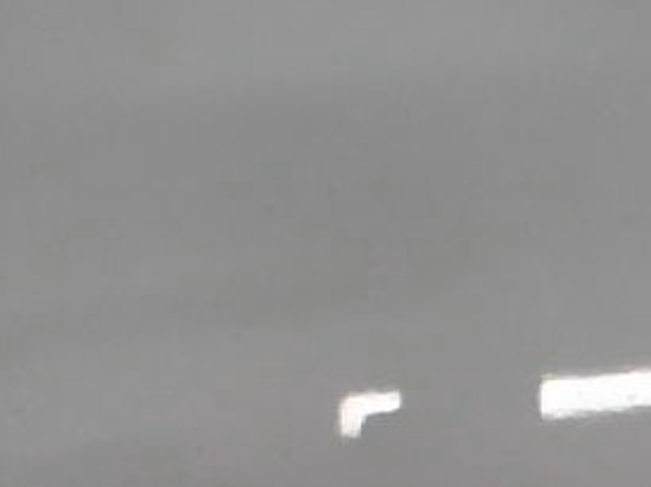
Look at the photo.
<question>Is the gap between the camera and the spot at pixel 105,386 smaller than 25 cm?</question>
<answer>Yes.</answer>
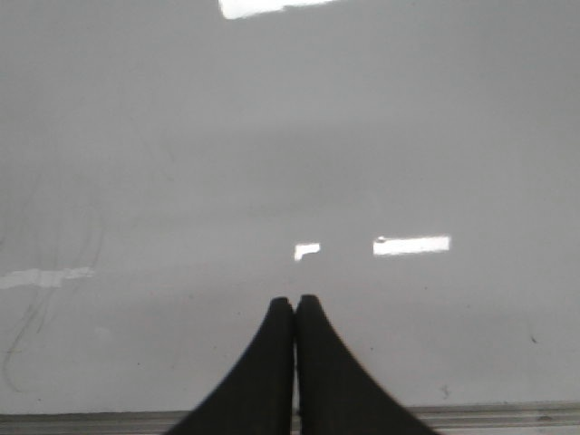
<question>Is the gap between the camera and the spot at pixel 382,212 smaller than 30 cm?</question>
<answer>Yes.</answer>
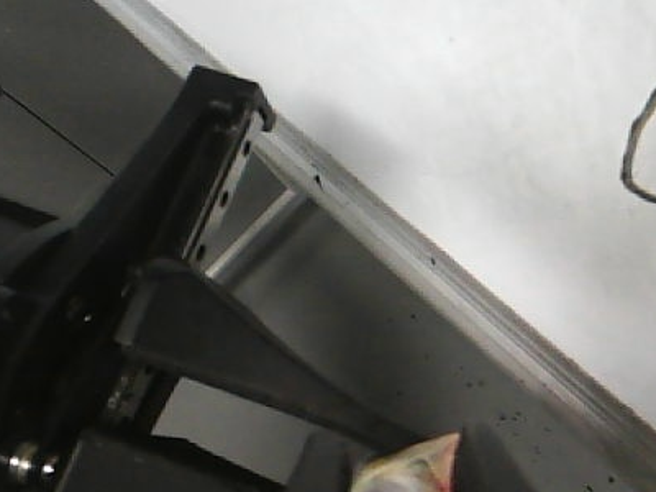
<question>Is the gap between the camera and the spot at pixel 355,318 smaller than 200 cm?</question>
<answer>Yes.</answer>
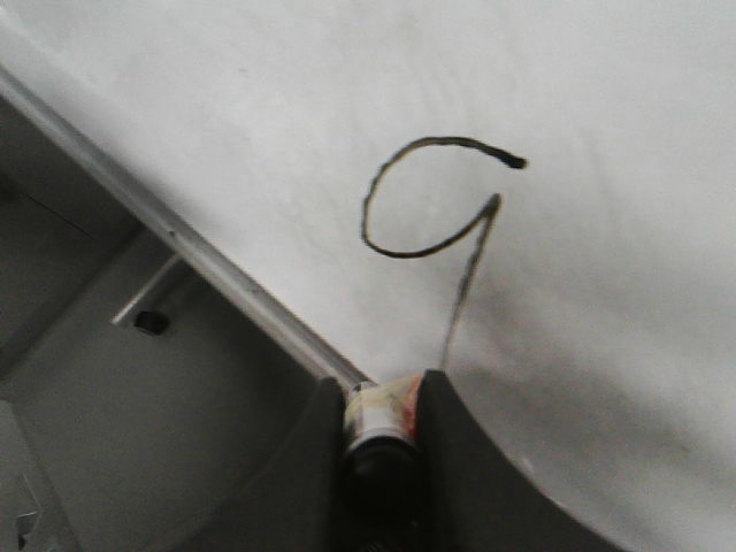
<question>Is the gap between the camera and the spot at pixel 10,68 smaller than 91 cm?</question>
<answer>Yes.</answer>
